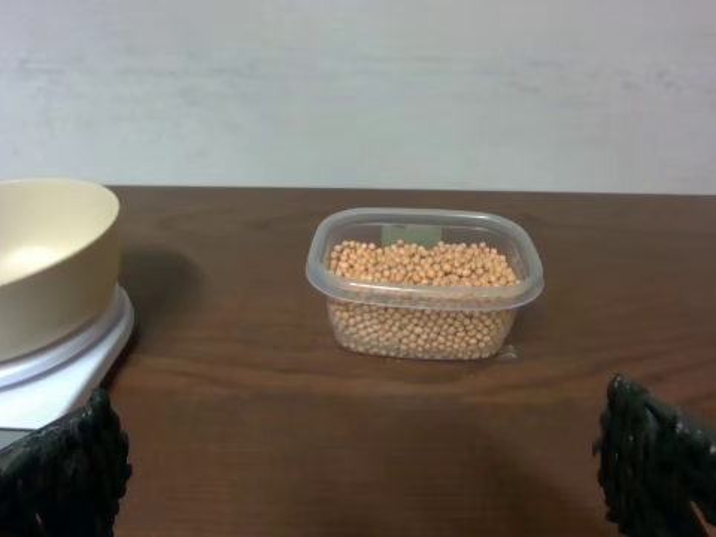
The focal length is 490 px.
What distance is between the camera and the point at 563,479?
0.872 feet

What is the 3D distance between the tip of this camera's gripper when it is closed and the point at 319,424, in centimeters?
21.6

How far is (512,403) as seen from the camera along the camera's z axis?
313mm

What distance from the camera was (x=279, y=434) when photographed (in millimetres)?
294

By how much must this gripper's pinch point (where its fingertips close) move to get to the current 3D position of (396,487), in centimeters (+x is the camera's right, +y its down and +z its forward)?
(2.2, 8.5, 16.9)

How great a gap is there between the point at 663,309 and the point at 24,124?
71.5 cm

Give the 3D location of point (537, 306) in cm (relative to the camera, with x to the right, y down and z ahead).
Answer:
(14.8, 3.1, 40.1)

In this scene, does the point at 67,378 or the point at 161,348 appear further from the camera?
the point at 161,348

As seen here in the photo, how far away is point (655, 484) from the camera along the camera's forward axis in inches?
2.87

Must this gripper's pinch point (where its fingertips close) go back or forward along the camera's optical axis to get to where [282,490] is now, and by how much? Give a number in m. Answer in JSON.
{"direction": "forward", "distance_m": 0.168}

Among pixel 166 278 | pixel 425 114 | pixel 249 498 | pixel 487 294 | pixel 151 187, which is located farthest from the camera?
pixel 151 187

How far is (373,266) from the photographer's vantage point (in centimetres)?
35.4

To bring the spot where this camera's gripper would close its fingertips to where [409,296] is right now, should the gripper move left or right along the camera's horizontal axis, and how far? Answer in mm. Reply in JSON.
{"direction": "right", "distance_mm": 33}

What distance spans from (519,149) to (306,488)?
1.600 ft

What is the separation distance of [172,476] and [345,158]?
1.416 feet

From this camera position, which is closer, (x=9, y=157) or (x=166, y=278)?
(x=166, y=278)

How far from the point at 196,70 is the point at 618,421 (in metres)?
0.58

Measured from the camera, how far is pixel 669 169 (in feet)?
2.01

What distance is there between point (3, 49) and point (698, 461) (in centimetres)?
70.9

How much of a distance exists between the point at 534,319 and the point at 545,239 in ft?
0.47

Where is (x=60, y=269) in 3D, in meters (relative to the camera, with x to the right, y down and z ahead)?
(-0.168, 0.000, 0.269)

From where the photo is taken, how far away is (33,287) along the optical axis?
0.26 metres

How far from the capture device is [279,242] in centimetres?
49.6

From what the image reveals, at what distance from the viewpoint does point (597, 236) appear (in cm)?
50.3

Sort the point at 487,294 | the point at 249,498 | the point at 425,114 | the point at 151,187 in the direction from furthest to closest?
the point at 151,187 → the point at 425,114 → the point at 487,294 → the point at 249,498

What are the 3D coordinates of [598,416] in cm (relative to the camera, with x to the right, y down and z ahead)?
(15.0, 9.3, 30.3)

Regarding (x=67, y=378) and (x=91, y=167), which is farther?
(x=91, y=167)
